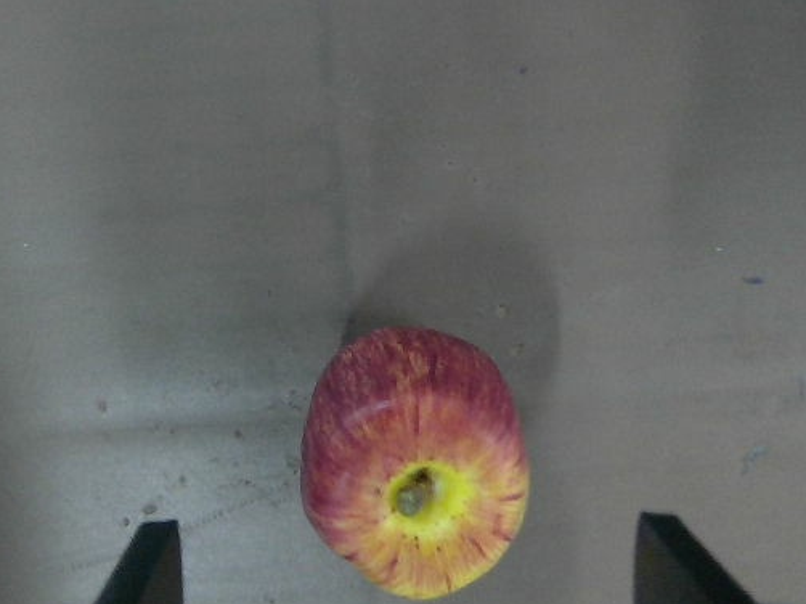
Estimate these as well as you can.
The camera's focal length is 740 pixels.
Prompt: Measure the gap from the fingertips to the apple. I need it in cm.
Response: Looks like 2.7 centimeters.

